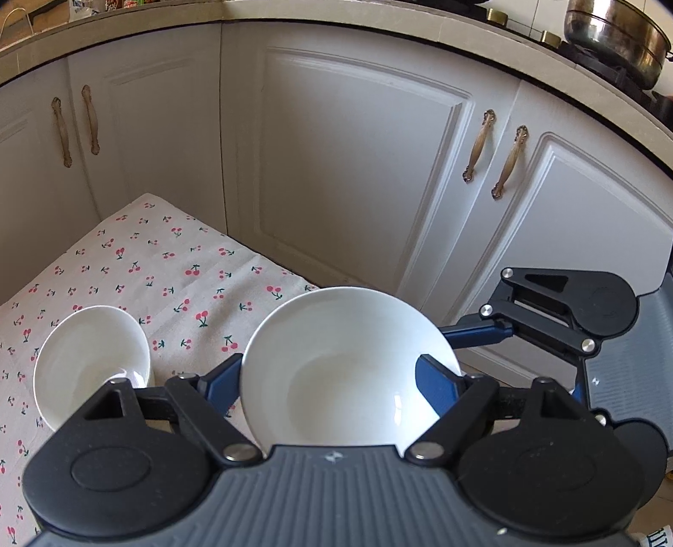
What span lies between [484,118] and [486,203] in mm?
154

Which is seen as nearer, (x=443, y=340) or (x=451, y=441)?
(x=451, y=441)

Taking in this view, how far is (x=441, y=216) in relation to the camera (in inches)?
23.28

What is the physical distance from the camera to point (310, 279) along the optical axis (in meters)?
0.92

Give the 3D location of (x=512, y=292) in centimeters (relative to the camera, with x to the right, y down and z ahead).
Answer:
(10.0, 1.0, 16.2)

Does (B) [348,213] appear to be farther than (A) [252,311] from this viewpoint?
Yes

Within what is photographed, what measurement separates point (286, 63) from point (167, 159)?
34.4cm

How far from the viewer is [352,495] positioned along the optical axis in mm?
44

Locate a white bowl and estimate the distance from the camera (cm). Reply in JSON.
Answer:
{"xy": [337, 333], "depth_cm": 16.8}

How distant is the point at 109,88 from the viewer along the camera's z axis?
401 mm

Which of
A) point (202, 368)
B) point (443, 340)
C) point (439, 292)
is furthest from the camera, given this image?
point (439, 292)

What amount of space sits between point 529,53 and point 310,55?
39.8 cm

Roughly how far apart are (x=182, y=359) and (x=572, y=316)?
0.894ft

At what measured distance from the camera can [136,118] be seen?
0.50 m

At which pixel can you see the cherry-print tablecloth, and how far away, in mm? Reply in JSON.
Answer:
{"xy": [175, 269], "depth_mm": 298}

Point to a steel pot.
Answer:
(614, 35)

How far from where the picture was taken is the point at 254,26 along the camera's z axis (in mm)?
507

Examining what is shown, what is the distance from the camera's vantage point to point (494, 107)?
41.5cm

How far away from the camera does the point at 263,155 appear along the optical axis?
0.73 m

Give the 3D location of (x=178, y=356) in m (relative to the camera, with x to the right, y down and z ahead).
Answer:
(-0.131, 0.068, 0.234)
